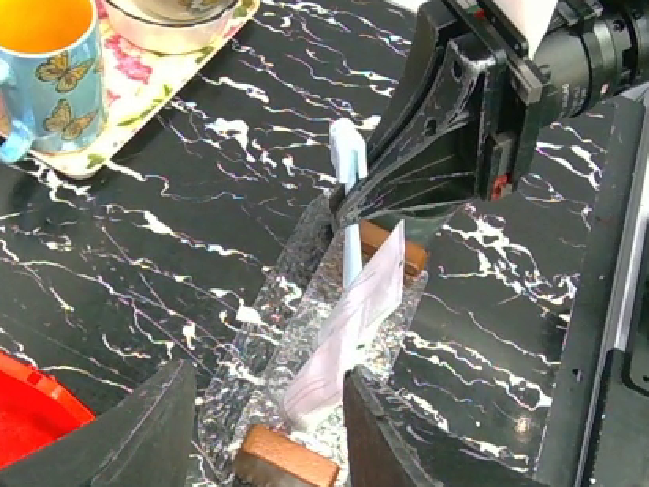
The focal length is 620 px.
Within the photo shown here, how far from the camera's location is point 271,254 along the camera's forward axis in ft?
1.71

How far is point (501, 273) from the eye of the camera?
22.22 inches

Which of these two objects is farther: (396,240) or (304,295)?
(304,295)

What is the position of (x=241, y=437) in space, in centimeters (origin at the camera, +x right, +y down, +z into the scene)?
(-6.0, 14.0, 43.2)

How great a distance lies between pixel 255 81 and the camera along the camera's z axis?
0.62m

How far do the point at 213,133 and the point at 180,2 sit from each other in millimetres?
118

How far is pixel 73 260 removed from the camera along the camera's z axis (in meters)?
0.47

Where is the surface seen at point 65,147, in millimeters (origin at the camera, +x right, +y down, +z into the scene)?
(-218, -81, 508)

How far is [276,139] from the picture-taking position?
0.58 m

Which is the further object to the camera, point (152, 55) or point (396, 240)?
point (152, 55)

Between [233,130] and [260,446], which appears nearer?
[260,446]

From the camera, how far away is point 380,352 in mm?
490

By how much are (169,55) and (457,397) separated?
41.2 cm

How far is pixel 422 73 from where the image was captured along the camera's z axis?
316 mm

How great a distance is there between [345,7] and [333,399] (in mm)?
509

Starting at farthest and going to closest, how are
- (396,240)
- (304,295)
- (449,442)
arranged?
1. (304,295)
2. (396,240)
3. (449,442)

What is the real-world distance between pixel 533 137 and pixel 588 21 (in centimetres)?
5.8

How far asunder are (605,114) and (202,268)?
1.587 feet

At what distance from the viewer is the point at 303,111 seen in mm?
610

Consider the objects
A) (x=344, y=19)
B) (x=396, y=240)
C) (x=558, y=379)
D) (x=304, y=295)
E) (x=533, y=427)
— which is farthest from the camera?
(x=344, y=19)

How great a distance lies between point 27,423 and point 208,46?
0.39 metres

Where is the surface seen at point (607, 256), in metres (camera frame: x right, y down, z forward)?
(0.269, 0.013, 0.609)

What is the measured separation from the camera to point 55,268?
1.534ft
